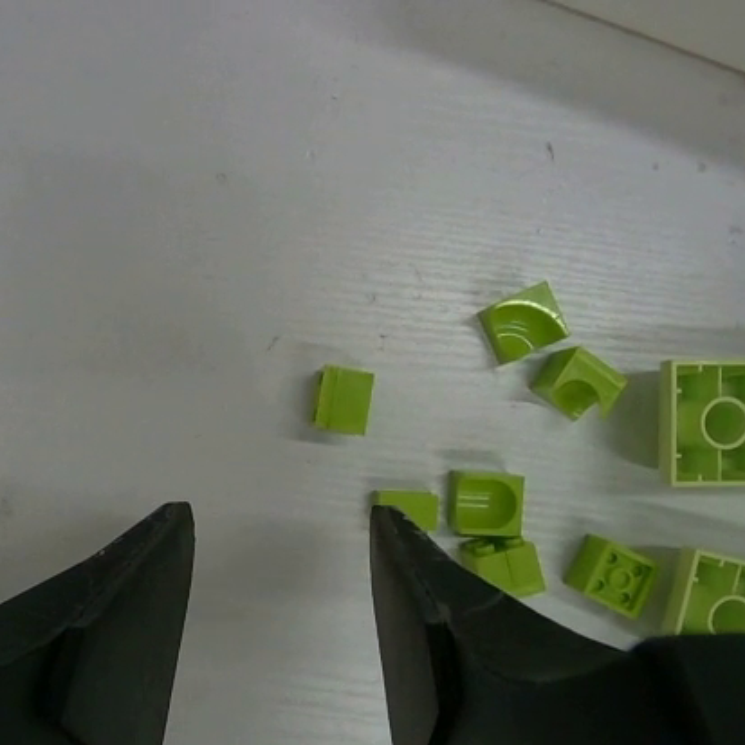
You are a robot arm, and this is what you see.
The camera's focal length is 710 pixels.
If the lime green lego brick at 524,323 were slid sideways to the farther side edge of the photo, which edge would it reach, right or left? Left
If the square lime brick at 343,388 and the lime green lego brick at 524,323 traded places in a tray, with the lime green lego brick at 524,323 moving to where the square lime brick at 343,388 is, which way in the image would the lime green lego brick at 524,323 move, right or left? Left
